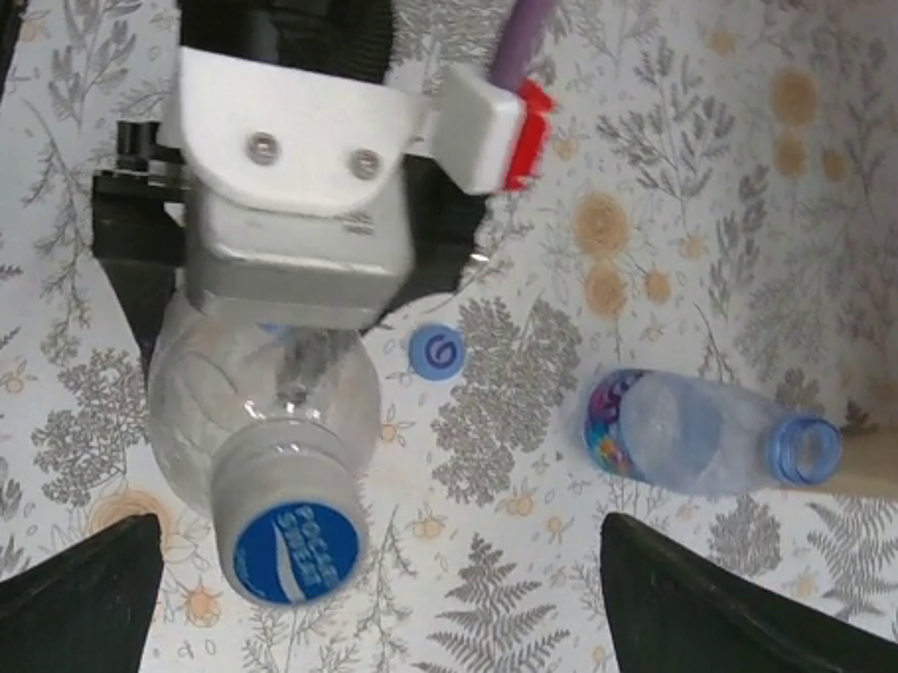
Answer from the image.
Operator: A box must be placed so both the blue label at <299, 551> and the small round blue plastic cap at <435, 350> are to its right in the image. Which one should it sit just beside, the small round blue plastic cap at <435, 350> or the blue label at <299, 551>?
1. the blue label 2. the small round blue plastic cap
Robot: 1
Operator: Trimming the picture strip by strip from its top, does the small round blue plastic cap at <435, 350> survive longer than the blue label at <299, 551>?
1. no 2. yes
Robot: 1
Operator: If the blue label at <299, 551> and the labelled bottle at <675, 433> swapped places, would the blue label at <299, 551> end up farther left in the picture?
1. no 2. yes
Robot: 1
Operator: Would moving the small round blue plastic cap at <435, 350> rightward in the camera view bring it horizontally closer to the labelled bottle at <675, 433>?
1. no 2. yes
Robot: 2
Operator: Would it be wrong to call the blue label at <299, 551> the smaller one compared with the labelled bottle at <675, 433>?
1. no 2. yes
Robot: 1
Operator: Should the robot plan a narrower path for the small round blue plastic cap at <435, 350> than for the labelled bottle at <675, 433>?
1. yes 2. no
Robot: 1
